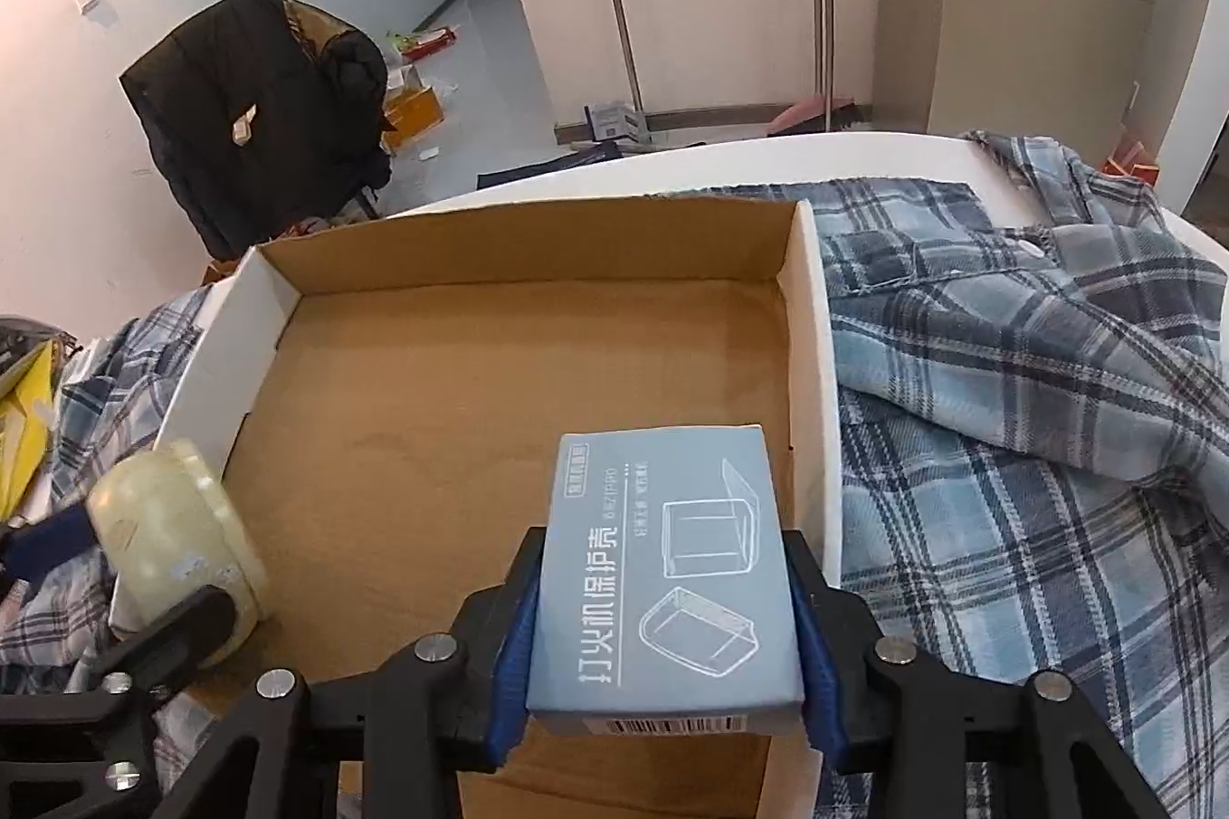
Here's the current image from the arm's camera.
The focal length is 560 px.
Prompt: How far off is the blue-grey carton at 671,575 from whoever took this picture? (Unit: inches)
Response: Looks like 3.8 in.

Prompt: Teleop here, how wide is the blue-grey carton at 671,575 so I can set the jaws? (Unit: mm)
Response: Around 45 mm, I'd say.

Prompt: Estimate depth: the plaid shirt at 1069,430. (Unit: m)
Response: Looks like 0.141 m.

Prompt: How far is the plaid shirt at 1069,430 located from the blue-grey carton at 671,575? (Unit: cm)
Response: Roughly 13.7 cm.

